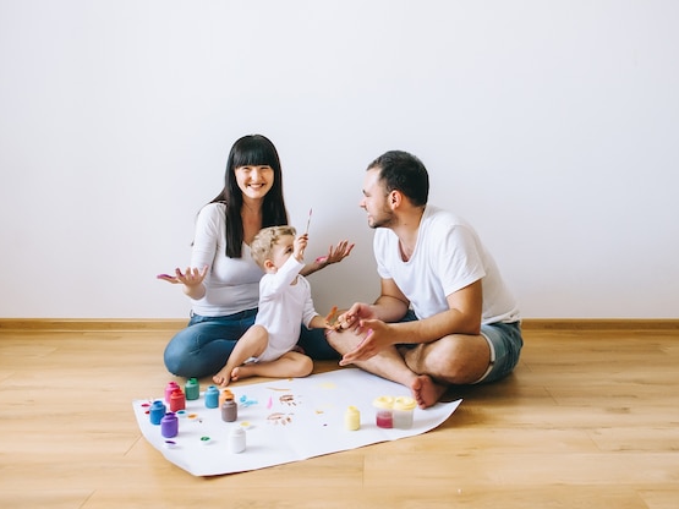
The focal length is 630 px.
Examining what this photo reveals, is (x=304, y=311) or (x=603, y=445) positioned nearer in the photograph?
(x=603, y=445)

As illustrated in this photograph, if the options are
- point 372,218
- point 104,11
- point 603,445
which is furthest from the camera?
point 104,11

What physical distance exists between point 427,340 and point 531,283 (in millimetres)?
993

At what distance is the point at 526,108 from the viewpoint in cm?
252

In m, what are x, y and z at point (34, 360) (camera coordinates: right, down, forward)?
(-1.10, 0.38, 2.27)

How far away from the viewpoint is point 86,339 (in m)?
2.54

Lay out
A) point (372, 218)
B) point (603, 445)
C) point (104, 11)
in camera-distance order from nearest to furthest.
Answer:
point (603, 445), point (372, 218), point (104, 11)

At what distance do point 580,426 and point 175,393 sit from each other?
3.61 feet

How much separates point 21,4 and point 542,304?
2.43 m

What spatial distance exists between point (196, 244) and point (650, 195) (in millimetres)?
1820

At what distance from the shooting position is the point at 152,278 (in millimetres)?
2630

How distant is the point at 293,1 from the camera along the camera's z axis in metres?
2.47

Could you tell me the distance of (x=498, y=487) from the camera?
134 centimetres

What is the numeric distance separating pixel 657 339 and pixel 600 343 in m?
0.25

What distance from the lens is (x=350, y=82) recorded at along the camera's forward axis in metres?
2.50

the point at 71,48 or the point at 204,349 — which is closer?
the point at 204,349

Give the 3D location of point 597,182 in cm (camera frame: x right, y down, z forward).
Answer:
(105, -29, 257)

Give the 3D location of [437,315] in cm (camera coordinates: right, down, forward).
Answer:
(28, 17, 181)

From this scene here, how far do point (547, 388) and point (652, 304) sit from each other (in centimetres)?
98

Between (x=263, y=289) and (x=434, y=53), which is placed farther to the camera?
(x=434, y=53)

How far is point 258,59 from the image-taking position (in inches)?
98.3

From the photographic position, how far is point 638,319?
2.66m

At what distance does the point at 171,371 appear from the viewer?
2.06 m
